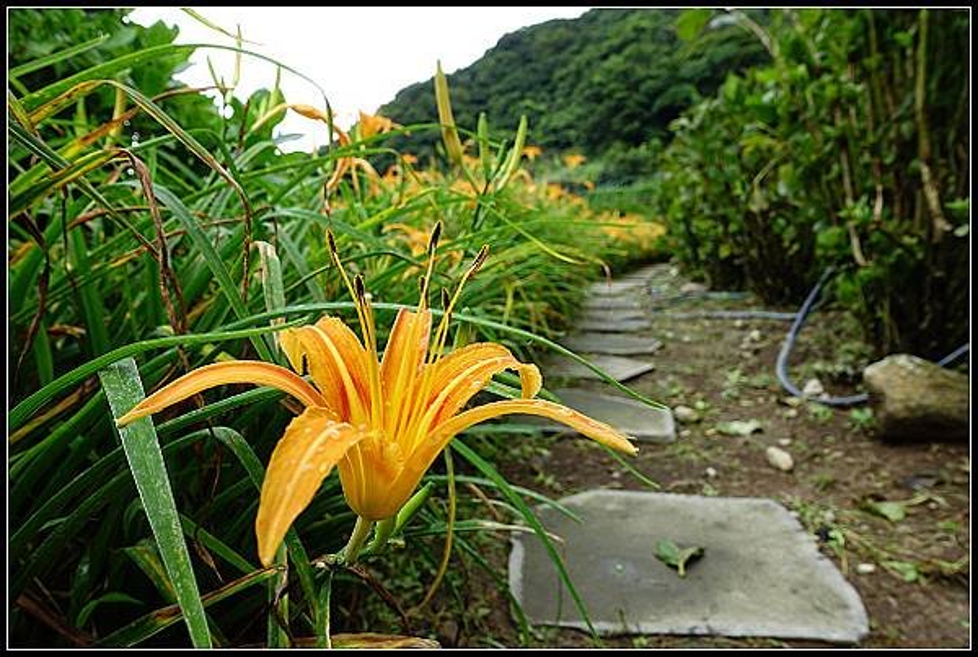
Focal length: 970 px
- From where this photo was taken, how far away is the orange daylily flower @ (372, 405)?
Options: 13 cm | 23 cm
- 23 cm
